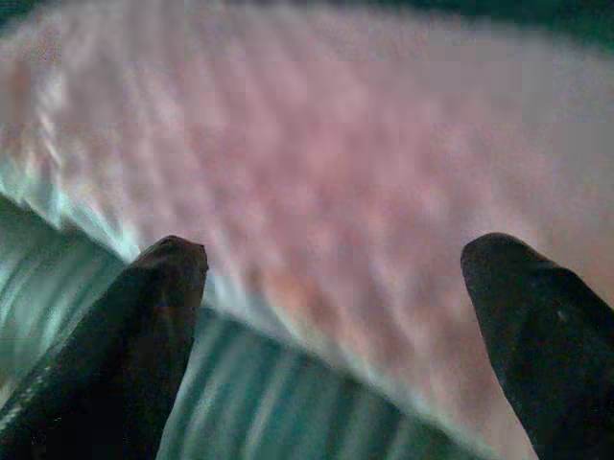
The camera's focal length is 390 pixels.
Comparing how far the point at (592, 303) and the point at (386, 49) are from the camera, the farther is the point at (386, 49).
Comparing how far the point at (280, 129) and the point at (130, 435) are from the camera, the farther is the point at (280, 129).
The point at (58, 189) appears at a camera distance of twenty-three centimetres.
